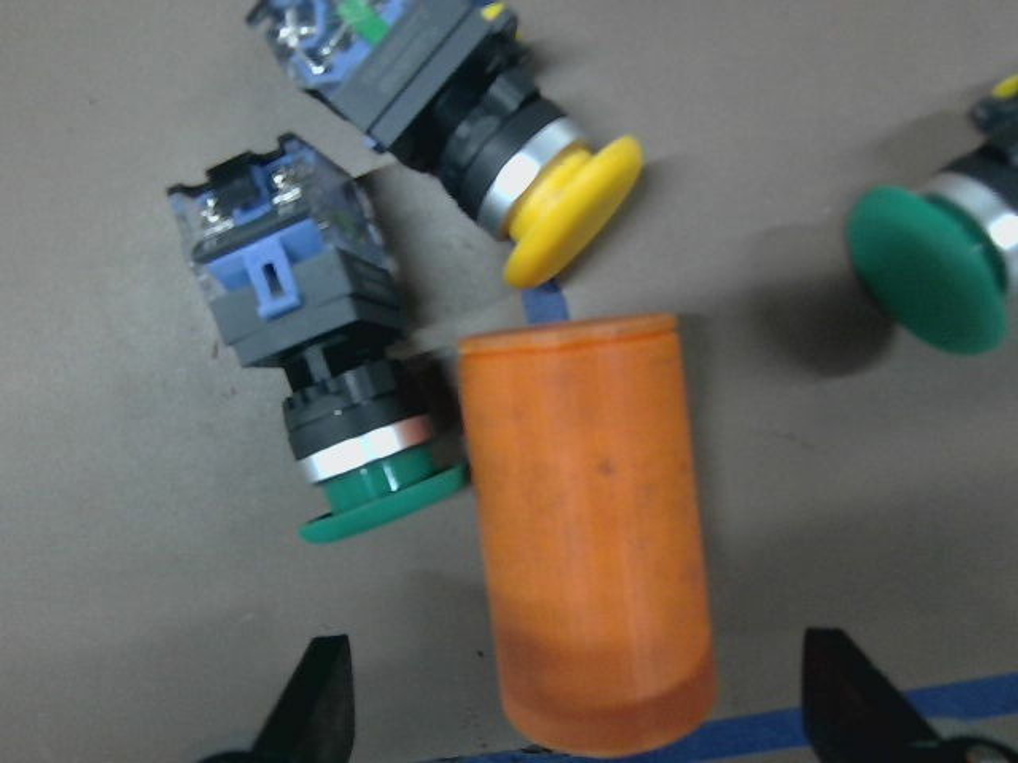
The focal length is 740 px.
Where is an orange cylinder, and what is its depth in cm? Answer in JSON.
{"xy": [575, 406], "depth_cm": 13.3}
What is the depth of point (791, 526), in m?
0.18
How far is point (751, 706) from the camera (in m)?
0.18
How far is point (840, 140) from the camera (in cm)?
16.6
